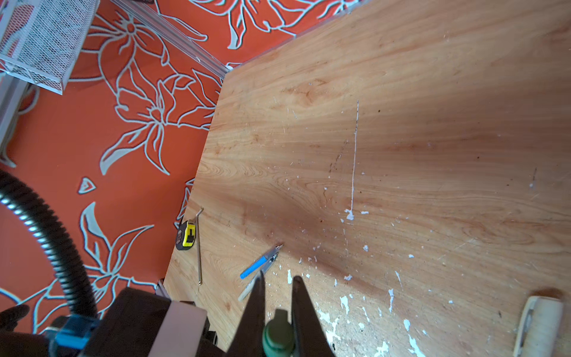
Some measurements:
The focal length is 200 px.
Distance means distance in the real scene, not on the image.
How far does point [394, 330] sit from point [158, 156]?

707 mm

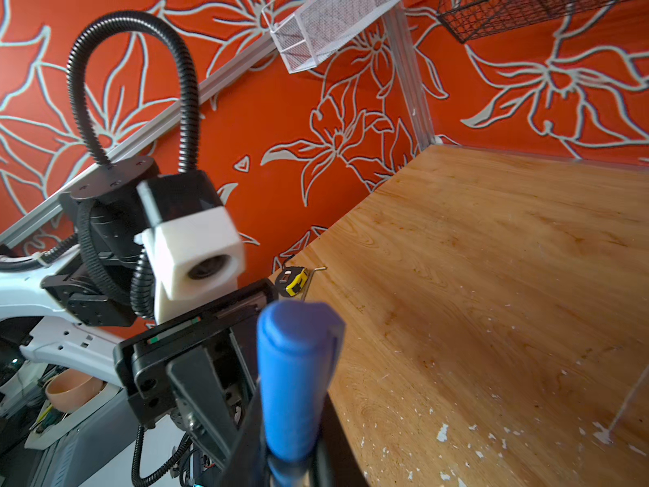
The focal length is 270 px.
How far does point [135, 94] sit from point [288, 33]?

322 mm

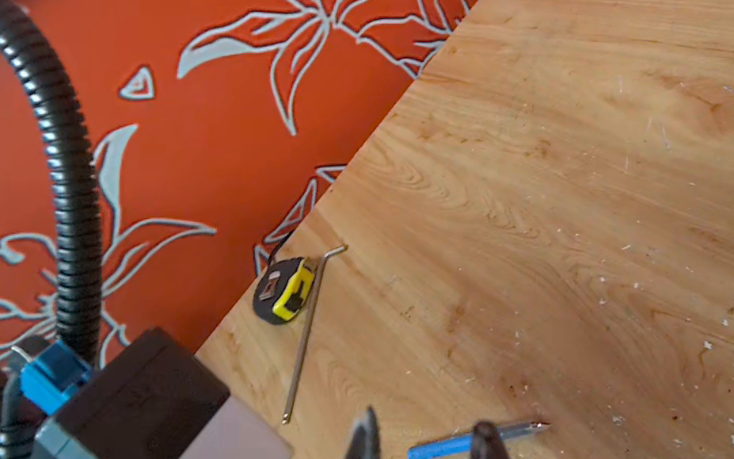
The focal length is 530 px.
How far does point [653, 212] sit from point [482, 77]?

310 mm

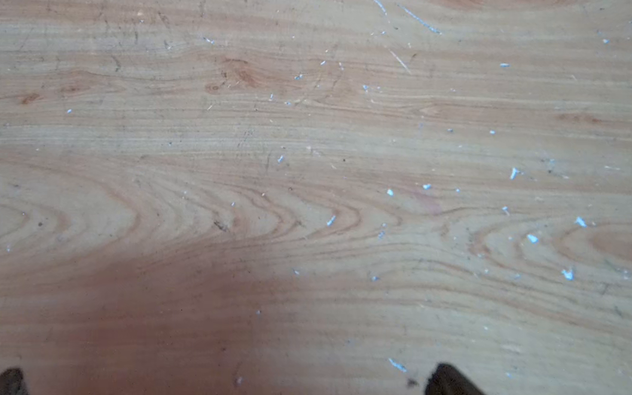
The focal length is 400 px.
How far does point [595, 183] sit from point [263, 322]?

177 mm

